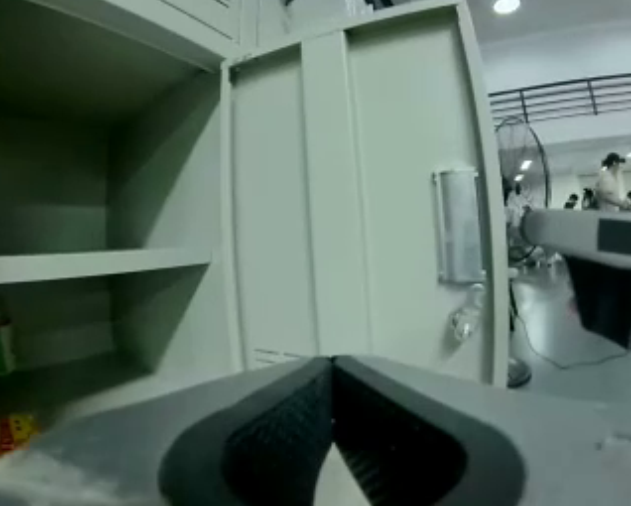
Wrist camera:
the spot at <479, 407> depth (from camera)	71 millimeters
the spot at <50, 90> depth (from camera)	296 millimeters
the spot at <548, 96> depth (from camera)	4124 millimeters
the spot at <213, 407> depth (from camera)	78 millimeters
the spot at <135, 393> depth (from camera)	400 millimeters
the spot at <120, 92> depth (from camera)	349 millimeters
